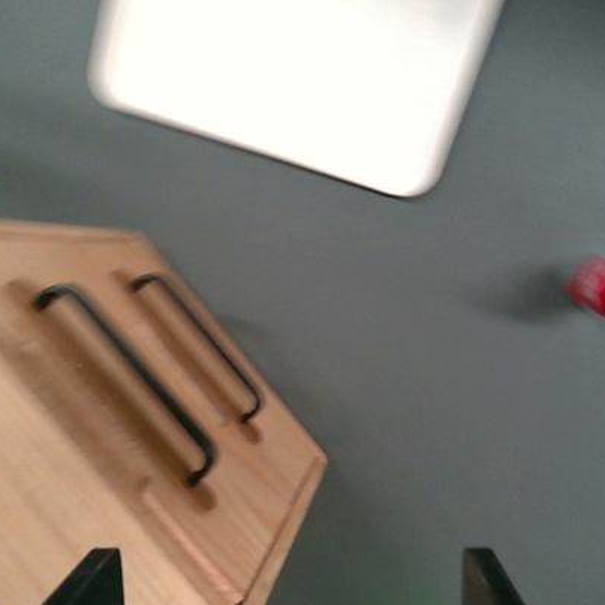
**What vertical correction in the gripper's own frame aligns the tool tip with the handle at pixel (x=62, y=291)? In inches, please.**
up by 2.7 in

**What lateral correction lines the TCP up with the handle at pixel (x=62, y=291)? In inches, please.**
left by 6.7 in

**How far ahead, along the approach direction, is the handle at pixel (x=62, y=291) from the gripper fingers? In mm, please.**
about 246 mm

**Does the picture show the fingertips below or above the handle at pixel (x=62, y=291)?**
below

